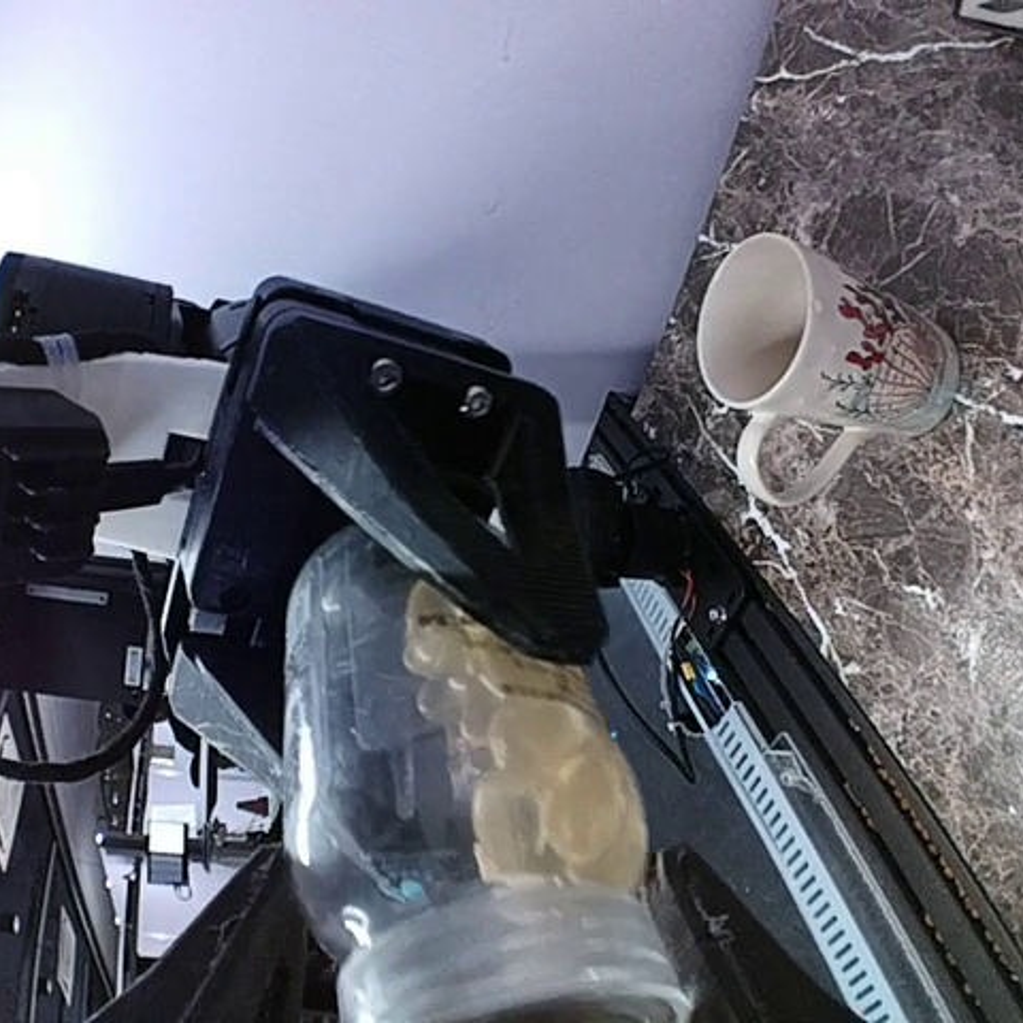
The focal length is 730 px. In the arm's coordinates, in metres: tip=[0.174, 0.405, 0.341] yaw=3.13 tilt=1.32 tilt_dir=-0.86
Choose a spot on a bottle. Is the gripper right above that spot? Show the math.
Bottle: at (469, 821)
Spot straight below the gripper: right of the picture
Gap right in the picture ≈ 0.020 m, ignoring height (the point only appears left of the landing spot because of the viewpoint)
Gap up in the picture ≈ 0.010 m
Picture right, in the arm's axes = (cos(yaw), sin(yaw)) = (cos(3.13), sin(3.13)) = (-1.000, 0.012)
Picture up, in the arm's axes = (-sin(yaw), cos(yaw)) = (-0.012, -1.000)
Move = gap right · picture right + gap up · picture up = 0.020 · (-1.000, 0.012) + 0.010 · (-0.012, -1.000) = (-0.020, -0.010) m
Target = tip + move = (0.174, 0.405) + (-0.020, -0.010) = (0.154, 0.395) m
Distance to move = √((-0.020)² + (-0.010)²) = 0.022 m
Lined up (within 0.02 m)? 0.022 ≥ 0.02, so no
